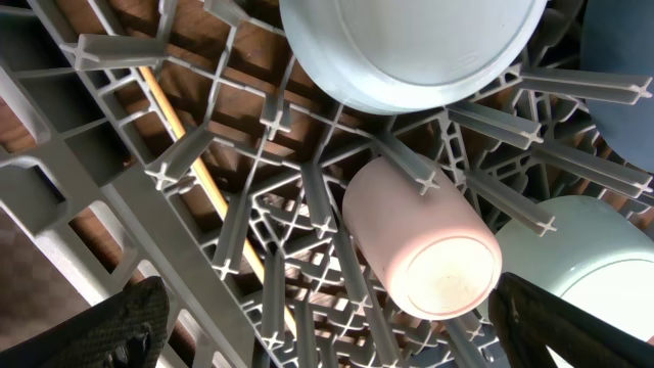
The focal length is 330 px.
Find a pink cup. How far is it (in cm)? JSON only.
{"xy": [425, 240], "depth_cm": 14.9}
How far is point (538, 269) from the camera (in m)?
0.196
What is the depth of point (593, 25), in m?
0.173
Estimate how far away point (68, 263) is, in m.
0.142
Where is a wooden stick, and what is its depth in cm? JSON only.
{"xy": [217, 198], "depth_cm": 22.6}
